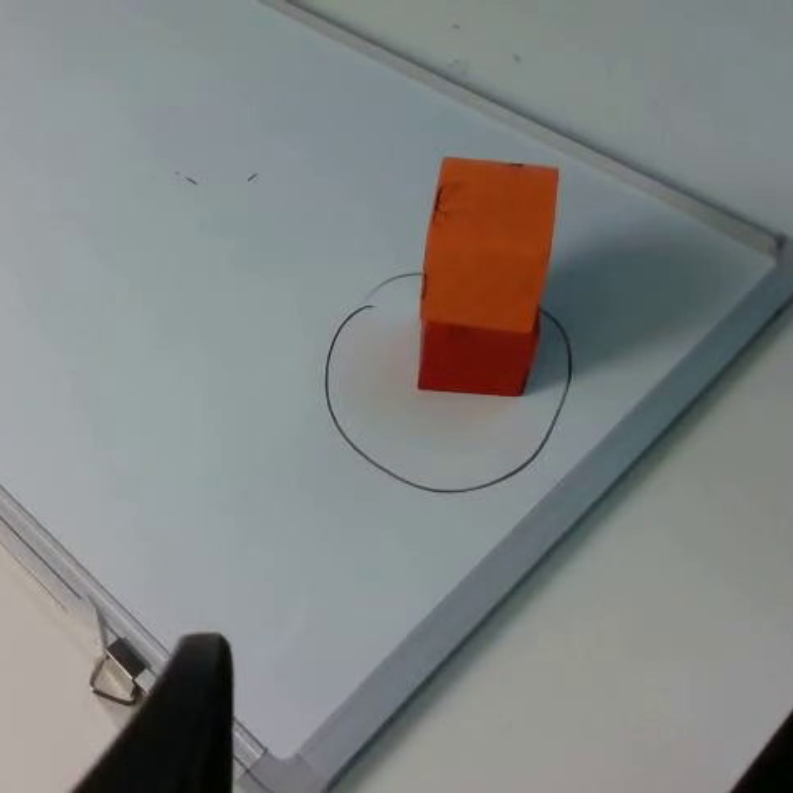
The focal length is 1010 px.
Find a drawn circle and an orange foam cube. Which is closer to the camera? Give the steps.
Drawn circle: pixel (448, 445), depth ≈ 46.8 cm
Orange foam cube: pixel (489, 246), depth ≈ 40.8 cm
Comparison: 40.8 < 46.8
Closer to the camera: orange foam cube
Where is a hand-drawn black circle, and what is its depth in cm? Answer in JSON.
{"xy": [517, 470], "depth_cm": 45.7}
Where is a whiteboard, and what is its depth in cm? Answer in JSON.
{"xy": [99, 223], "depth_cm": 57.9}
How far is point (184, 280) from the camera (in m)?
0.546
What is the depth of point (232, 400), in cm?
49.3
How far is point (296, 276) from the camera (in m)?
0.540
